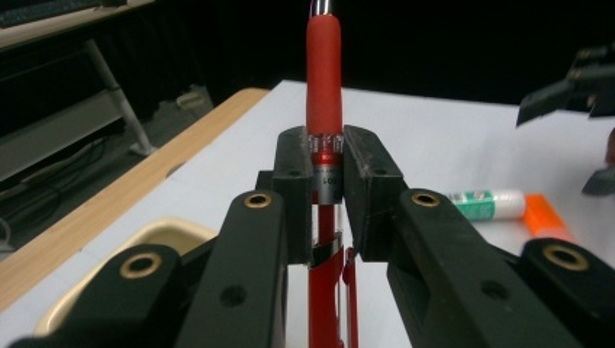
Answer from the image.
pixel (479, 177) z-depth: 33.0 cm
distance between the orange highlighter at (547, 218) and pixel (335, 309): 25.6 cm
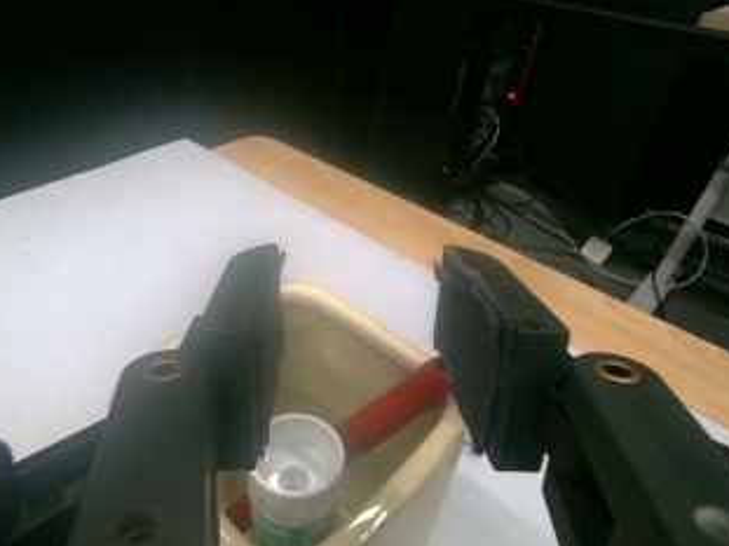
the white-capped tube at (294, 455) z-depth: 13.2 cm
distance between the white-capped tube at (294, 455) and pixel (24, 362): 21.8 cm
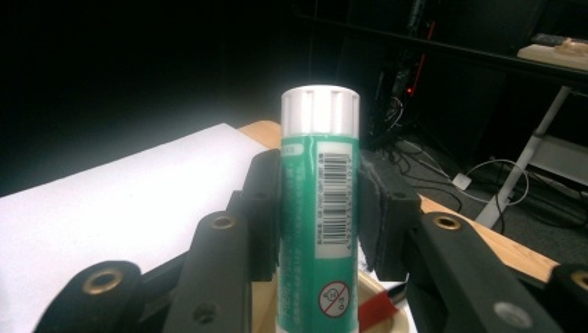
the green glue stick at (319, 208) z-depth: 8.4 cm
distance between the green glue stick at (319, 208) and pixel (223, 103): 114.5 cm
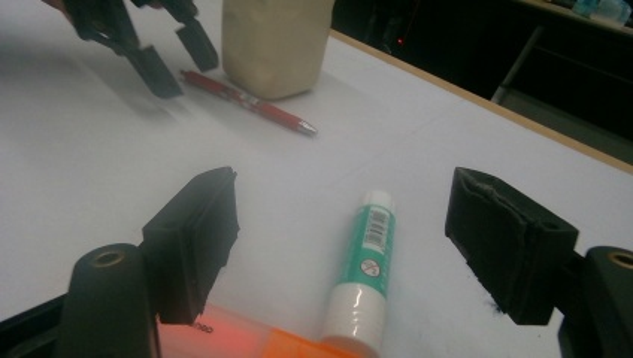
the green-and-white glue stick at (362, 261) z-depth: 15.3 cm
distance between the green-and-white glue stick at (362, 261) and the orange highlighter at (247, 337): 6.0 cm
